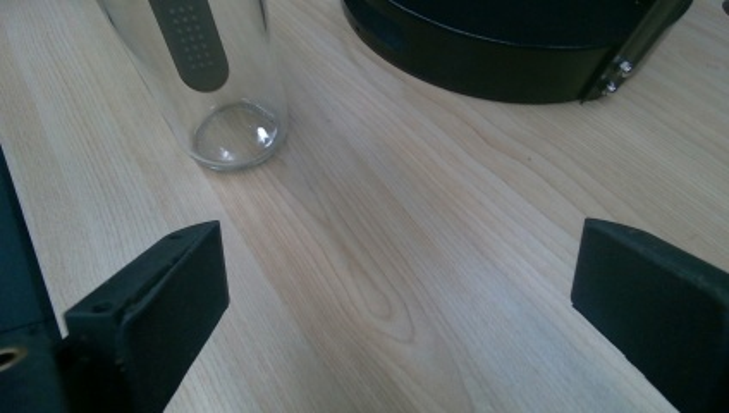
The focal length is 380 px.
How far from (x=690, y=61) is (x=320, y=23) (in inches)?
10.67

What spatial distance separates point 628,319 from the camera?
0.243 feet

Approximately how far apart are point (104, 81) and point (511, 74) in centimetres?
25.2

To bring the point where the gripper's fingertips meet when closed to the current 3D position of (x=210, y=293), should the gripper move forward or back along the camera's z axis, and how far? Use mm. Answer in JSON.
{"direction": "back", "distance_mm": 34}

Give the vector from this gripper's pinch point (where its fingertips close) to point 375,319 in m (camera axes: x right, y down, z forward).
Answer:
(-0.004, 0.043, 0.052)

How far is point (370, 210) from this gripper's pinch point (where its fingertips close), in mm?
81

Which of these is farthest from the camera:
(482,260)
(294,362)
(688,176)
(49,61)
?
(49,61)

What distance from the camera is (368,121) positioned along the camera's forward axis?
0.739ft

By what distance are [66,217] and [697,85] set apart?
0.395m

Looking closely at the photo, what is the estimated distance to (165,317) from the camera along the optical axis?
0.064 m

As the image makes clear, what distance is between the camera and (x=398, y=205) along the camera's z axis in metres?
0.195

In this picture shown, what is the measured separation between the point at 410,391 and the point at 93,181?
0.189 meters

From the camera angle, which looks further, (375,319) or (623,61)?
(623,61)

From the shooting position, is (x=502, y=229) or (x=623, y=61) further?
(x=623, y=61)

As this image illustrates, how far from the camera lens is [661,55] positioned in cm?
27.2

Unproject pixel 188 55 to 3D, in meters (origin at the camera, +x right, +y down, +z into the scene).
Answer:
(-0.051, -0.044, 0.109)

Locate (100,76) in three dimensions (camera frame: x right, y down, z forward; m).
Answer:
(-0.168, -0.083, 0.236)

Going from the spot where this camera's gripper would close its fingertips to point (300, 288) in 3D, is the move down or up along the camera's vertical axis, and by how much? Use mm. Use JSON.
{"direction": "down", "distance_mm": 31}

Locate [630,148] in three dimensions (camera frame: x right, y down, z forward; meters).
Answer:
(0.160, -0.034, 0.223)

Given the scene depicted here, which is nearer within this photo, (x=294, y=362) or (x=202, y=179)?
(x=294, y=362)

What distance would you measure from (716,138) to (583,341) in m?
0.172

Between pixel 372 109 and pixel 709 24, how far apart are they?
0.289 meters

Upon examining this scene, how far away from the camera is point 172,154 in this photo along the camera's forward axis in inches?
8.14

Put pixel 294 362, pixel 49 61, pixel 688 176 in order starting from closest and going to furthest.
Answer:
1. pixel 294 362
2. pixel 688 176
3. pixel 49 61

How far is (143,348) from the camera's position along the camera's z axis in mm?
58

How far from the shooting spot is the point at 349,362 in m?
0.154

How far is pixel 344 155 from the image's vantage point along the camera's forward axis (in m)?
0.211
